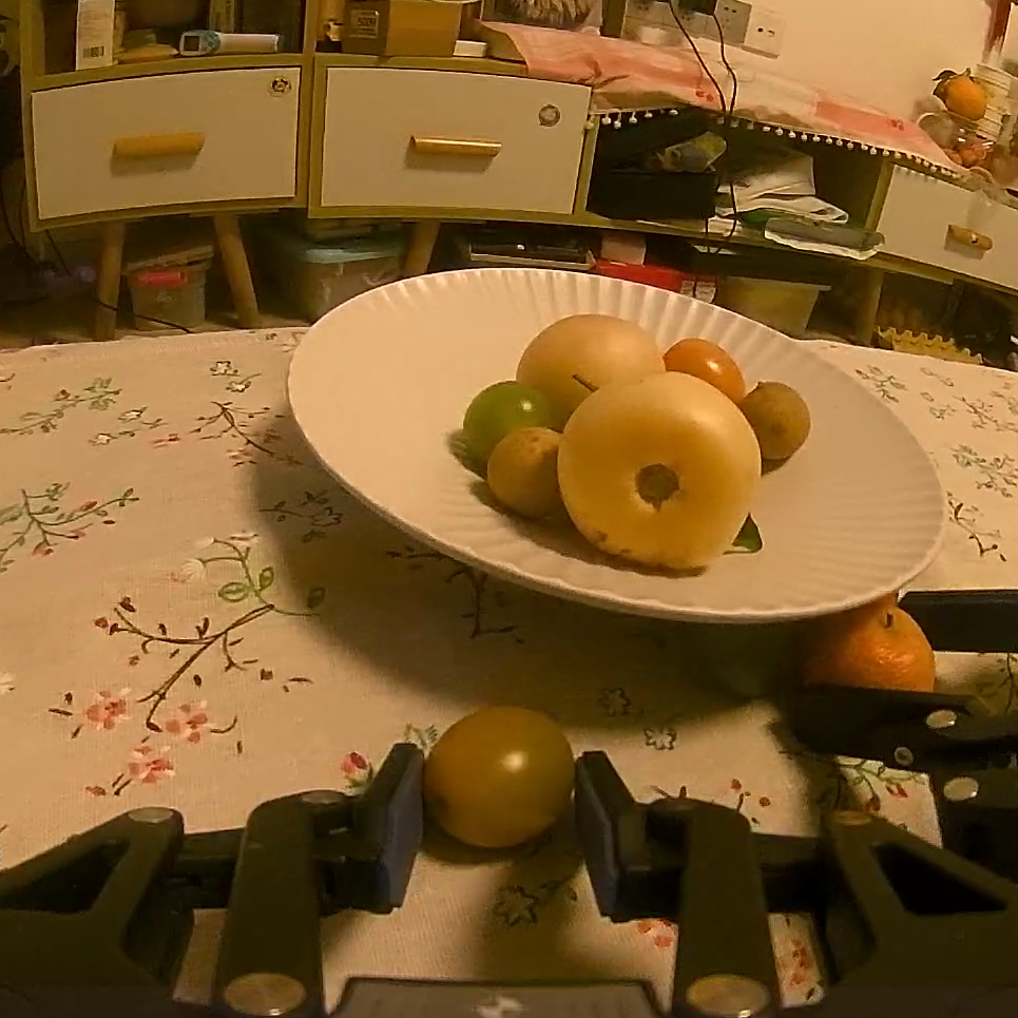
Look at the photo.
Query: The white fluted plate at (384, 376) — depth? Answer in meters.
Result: It's about 0.254 m away.
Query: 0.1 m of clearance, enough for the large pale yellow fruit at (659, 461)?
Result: yes
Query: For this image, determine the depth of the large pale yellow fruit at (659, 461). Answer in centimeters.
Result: Around 18.3 cm.
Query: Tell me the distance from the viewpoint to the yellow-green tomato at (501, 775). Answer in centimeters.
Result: About 14.4 cm from the camera.
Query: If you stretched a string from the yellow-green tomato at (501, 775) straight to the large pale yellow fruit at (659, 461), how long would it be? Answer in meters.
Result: I get 0.085 m.
